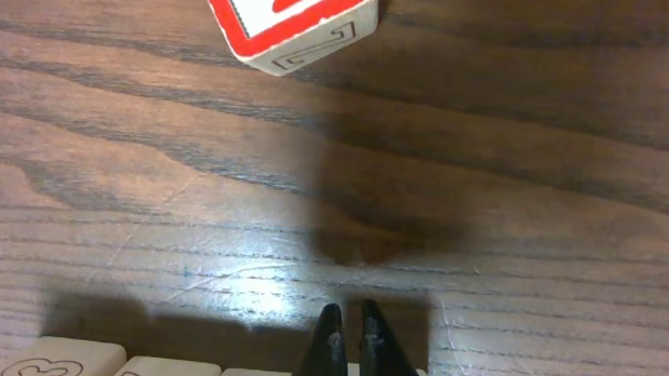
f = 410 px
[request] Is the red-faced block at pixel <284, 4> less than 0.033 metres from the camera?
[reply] No
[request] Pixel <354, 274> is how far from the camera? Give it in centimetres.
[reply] It's 11.3 centimetres away.
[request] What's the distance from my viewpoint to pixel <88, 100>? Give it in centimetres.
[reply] Depth: 11.3 centimetres.
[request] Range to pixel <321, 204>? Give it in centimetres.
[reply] Close to 11.1 centimetres.
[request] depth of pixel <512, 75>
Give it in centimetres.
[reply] That's 10.1 centimetres.
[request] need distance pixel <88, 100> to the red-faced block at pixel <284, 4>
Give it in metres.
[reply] It comes to 0.071 metres.
